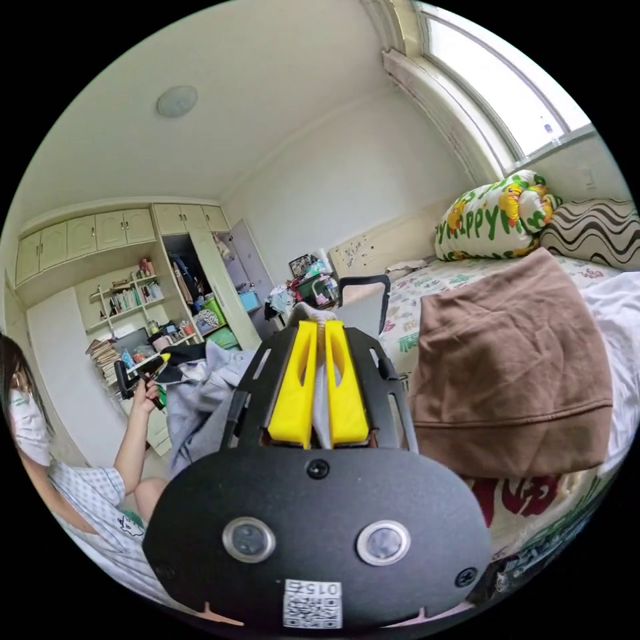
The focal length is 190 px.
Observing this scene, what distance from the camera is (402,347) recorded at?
0.54 meters

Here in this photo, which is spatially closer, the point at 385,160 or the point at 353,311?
the point at 353,311

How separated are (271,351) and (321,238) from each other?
8.526ft

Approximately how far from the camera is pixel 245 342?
258.8 cm

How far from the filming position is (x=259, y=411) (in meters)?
0.07

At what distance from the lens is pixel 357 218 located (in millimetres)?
2142

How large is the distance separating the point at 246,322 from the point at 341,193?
224.8 centimetres

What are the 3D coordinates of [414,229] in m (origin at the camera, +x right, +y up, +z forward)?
(1.089, 1.106, 1.884)

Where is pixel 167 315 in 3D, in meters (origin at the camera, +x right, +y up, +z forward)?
(-2.213, 0.136, 2.182)

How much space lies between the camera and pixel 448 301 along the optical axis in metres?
0.32

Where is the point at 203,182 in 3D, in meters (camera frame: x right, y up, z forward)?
(-1.804, 2.164, 2.044)

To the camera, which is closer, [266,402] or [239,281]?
[266,402]

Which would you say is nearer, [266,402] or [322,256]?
[266,402]

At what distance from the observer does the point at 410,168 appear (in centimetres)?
166.8

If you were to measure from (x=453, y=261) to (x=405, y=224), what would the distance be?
878mm

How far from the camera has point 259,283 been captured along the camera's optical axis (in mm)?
3007

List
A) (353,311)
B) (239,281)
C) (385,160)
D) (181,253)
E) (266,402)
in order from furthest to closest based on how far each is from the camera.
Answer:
1. (239,281)
2. (181,253)
3. (385,160)
4. (353,311)
5. (266,402)

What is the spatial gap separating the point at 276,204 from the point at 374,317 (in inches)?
98.90

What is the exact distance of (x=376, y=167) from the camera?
1.81 meters

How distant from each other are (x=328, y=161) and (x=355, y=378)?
115.08 inches

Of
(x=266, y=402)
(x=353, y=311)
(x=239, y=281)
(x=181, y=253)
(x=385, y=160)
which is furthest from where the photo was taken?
(x=239, y=281)

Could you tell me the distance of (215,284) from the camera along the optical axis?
7.897ft

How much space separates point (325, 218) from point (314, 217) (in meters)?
0.17
